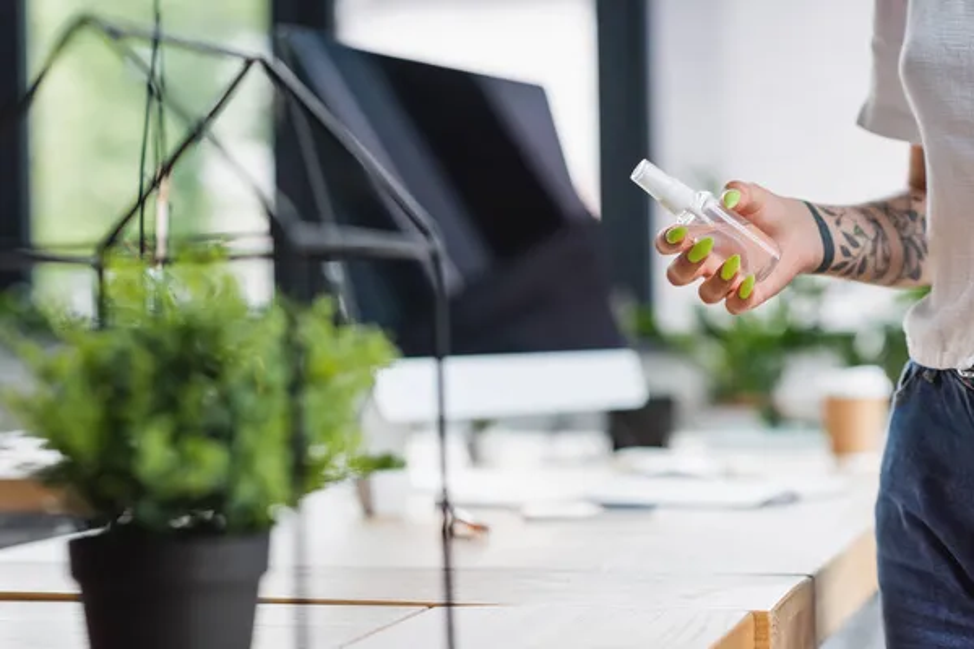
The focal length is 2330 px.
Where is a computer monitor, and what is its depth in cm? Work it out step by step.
Position in the image: (482, 229)
Edge pixels: (314, 31), (580, 411)
Span in pixels = sqrt((580 - 314)^2 + (411 - 31)^2) = 464 px
True span ≈ 52.8 cm
Distance = focal length * true span / span in pixels = 2330 * 52.8 / 464 = 265.1 cm
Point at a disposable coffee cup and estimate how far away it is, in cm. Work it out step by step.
Position in the image: (856, 411)
Edge pixels: (849, 456), (862, 367)
Span in pixels = sqrt((862 - 849)^2 + (456 - 367)^2) = 90 px
True span ≈ 11.0 cm
Distance = focal length * true span / span in pixels = 2330 * 11.0 / 90 = 284.8 cm
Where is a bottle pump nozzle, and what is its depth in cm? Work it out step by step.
Position in the image: (664, 187)
Edge pixels: (635, 169), (692, 206)
Span in pixels = sqrt((692 - 635)^2 + (206 - 169)^2) = 68 px
True span ≈ 5.3 cm
Distance = focal length * true span / span in pixels = 2330 * 5.3 / 68 = 181.6 cm
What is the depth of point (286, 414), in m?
1.501
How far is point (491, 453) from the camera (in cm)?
291.7
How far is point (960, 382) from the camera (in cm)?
195.4
